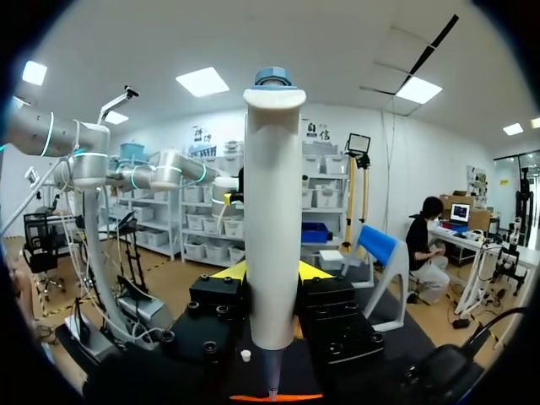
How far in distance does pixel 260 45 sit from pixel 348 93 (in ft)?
4.859

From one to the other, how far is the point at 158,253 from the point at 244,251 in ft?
5.709

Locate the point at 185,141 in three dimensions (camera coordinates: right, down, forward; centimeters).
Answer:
(-167.1, -105.4, 296.2)

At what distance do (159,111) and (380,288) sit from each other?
12.789 feet

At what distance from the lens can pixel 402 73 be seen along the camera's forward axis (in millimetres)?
1342

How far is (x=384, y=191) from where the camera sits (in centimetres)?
246.0

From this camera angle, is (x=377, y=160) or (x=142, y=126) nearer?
(x=377, y=160)

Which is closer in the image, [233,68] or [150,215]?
[233,68]

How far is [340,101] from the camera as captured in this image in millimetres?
2443

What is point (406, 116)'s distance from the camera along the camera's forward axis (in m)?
2.363

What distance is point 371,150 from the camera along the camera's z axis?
8.183 ft

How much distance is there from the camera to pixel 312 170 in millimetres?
2175

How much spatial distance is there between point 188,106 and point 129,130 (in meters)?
2.232

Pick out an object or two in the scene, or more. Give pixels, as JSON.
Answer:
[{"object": "pipette", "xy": [272, 212]}]

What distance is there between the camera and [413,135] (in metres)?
2.362

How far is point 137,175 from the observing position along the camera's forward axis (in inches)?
26.41

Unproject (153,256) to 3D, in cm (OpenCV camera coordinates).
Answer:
(-205.7, 102.2, 241.1)

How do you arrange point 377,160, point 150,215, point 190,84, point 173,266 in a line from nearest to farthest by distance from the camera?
point 190,84, point 173,266, point 377,160, point 150,215
